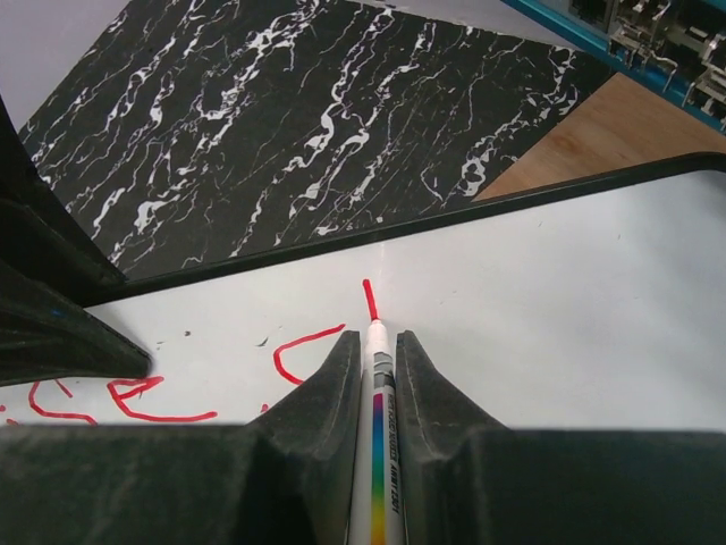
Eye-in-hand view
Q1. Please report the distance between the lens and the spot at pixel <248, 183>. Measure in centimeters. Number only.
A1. 52.2

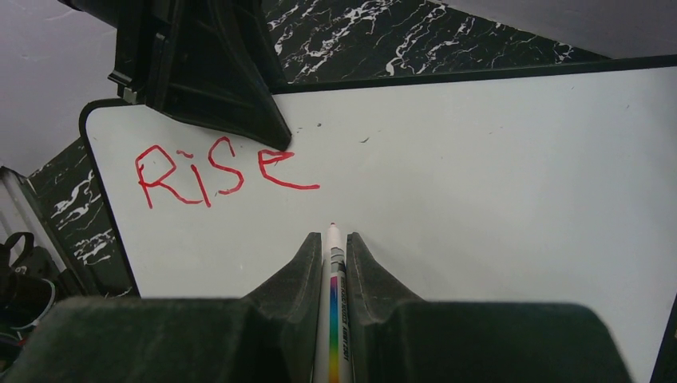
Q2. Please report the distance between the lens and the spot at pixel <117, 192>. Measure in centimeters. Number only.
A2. 27.4

